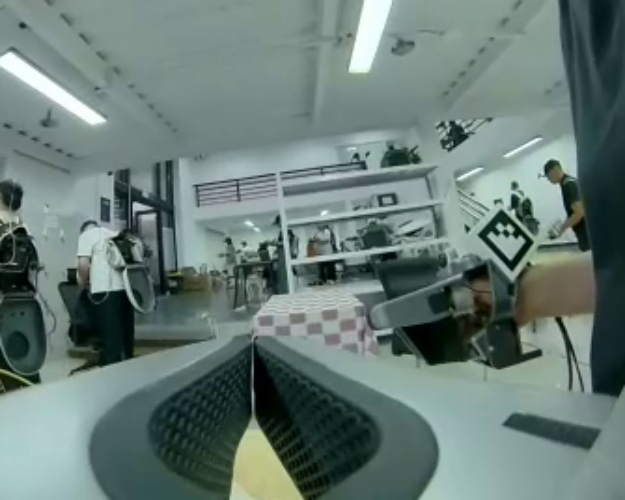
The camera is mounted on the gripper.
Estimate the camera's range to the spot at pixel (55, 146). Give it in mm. approximately 2813 millimetres
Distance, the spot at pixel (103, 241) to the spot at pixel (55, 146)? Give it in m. approximately 2.392 metres
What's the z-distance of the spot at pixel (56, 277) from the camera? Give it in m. approximately 2.647 metres
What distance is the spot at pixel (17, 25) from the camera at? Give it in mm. approximately 926 millimetres
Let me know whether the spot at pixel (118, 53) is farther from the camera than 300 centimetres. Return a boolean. false
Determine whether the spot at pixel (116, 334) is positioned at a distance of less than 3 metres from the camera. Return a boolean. true
